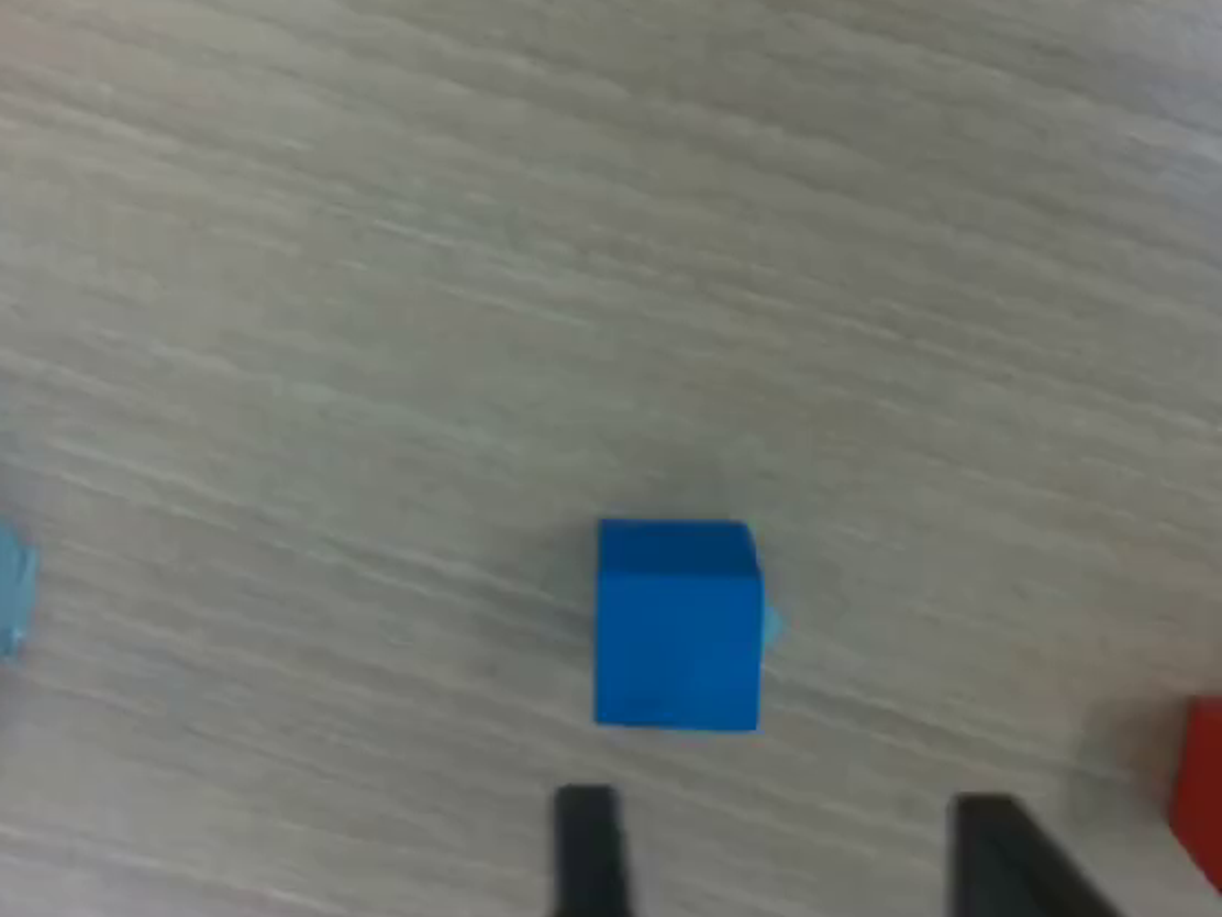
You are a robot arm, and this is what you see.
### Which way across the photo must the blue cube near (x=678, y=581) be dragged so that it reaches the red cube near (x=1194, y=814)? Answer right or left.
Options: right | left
right

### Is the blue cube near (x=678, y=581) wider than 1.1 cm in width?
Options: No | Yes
Yes

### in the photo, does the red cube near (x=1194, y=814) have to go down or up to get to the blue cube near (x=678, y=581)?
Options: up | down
up

